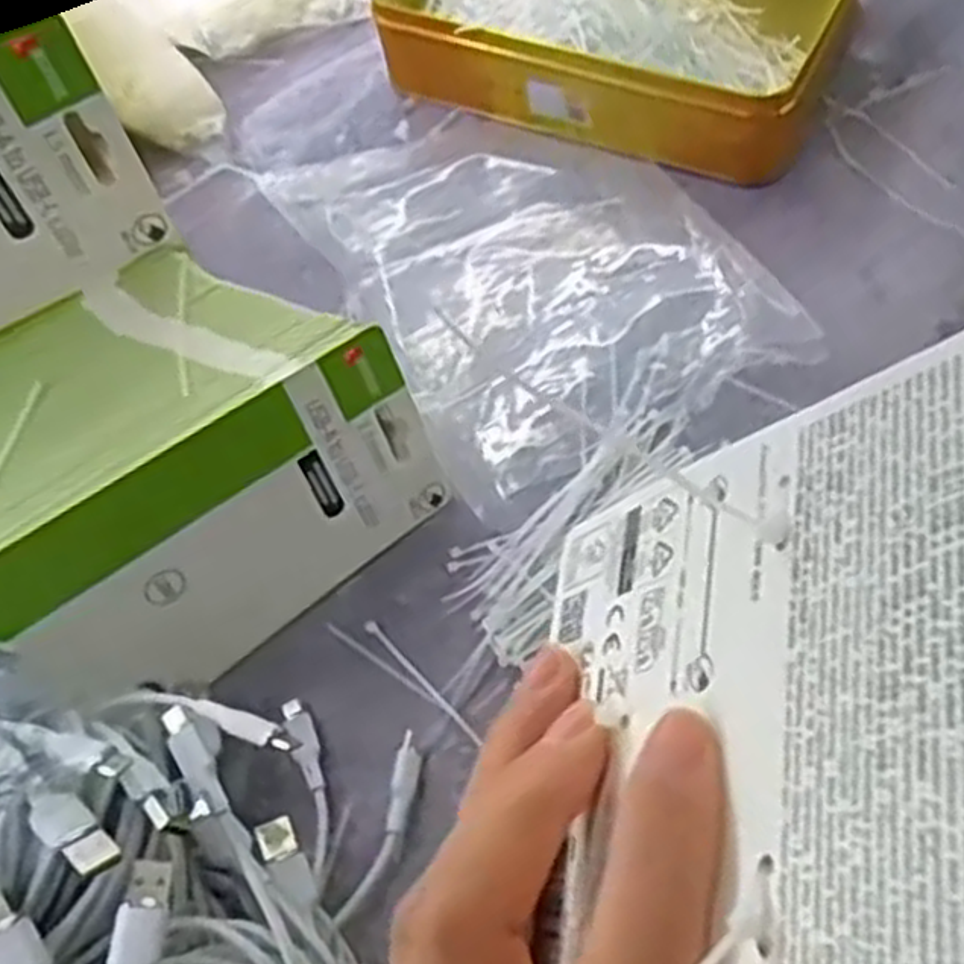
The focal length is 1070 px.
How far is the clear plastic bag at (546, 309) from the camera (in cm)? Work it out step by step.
Endpoints: (278, 171), (512, 524)
Physical size ≈ 21.3 cm
Apparent size = √((512 − 278)² + (524 − 171)²) = 424 px
Distance = focal length × physical size / apparent size = 1070 × 21.3 / 424 = 53.8 cm
